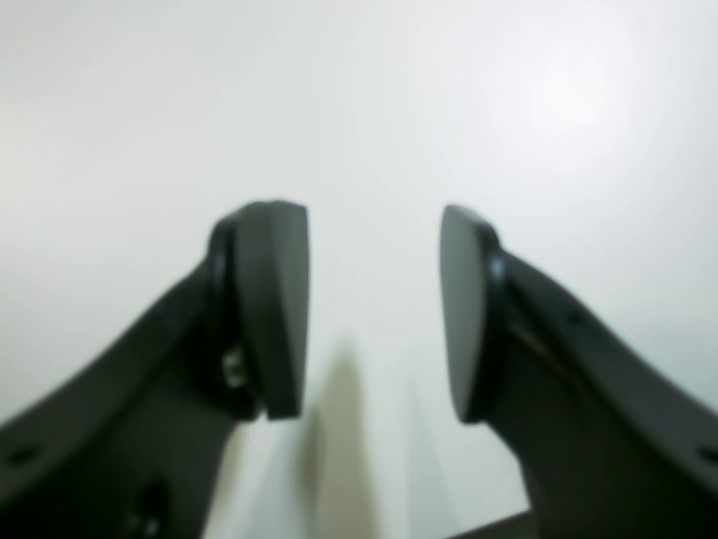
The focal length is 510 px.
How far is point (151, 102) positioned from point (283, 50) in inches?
1.94

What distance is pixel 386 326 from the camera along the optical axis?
0.17 metres

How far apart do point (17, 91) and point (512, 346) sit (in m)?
0.19

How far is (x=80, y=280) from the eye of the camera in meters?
0.18

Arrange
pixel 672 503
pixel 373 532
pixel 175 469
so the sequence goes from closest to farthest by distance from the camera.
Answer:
pixel 672 503, pixel 175 469, pixel 373 532

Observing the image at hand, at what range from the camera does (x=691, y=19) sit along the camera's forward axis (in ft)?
0.57

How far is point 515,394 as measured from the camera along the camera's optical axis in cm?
8.2

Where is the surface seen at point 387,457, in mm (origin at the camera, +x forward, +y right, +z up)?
(163, 9, -60)

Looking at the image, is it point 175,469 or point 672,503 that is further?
point 175,469

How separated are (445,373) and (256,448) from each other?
2.57 inches

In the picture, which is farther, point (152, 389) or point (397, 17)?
point (397, 17)

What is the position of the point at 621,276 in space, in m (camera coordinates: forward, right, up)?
(0.166, 0.086, -0.002)

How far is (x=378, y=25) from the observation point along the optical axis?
178 mm

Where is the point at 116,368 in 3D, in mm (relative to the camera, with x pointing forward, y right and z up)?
(70, -33, -13)

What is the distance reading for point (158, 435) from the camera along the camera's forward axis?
0.07m

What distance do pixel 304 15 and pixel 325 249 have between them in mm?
83

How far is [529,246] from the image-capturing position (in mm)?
168

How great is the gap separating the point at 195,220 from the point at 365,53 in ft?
0.27

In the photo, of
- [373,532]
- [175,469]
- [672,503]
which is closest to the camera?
[672,503]

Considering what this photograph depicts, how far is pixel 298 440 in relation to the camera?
0.542 ft

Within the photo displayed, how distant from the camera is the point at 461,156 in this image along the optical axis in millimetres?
172

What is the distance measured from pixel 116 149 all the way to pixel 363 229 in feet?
0.29

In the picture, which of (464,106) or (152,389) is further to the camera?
(464,106)
